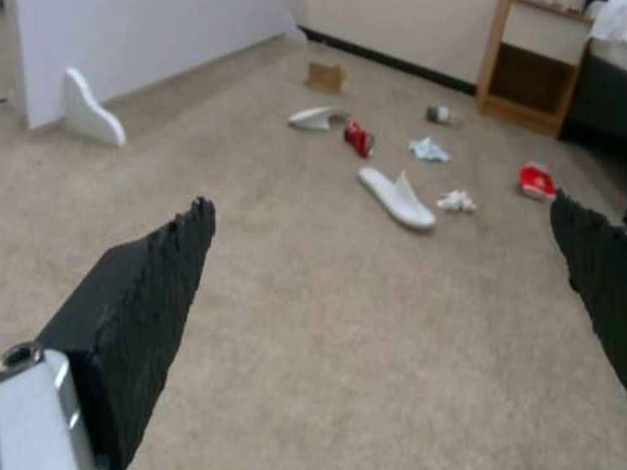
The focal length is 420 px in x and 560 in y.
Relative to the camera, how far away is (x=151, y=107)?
1236 mm

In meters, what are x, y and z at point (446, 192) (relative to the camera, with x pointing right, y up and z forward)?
(0.398, 0.096, 1.204)

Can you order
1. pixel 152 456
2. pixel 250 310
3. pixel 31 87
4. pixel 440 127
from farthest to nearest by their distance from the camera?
pixel 440 127 > pixel 31 87 > pixel 250 310 > pixel 152 456

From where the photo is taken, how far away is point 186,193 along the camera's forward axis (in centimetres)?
92.1

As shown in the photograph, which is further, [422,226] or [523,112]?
[523,112]

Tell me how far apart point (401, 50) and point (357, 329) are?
1.927 metres

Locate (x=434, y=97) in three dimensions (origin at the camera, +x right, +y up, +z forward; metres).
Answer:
(0.627, 0.532, 2.076)

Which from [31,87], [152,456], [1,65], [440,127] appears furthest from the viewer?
[440,127]

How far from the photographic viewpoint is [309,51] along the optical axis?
2.224m

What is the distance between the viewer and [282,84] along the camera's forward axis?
1.670 m

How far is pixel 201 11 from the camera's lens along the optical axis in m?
1.480

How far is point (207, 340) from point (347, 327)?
22.3 centimetres

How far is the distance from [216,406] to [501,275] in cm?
66.6

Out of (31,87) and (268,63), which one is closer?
(31,87)

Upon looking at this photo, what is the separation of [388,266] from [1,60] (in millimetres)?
1219

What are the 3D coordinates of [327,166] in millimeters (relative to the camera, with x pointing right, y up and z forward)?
(42, 145, 1168)

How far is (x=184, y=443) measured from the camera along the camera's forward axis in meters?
0.507

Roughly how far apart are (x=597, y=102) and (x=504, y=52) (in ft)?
1.822

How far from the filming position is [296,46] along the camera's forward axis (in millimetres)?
2262

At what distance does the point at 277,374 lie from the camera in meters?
0.604

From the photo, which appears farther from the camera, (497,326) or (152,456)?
(497,326)

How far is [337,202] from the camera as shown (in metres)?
1.024

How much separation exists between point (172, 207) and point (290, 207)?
248 mm
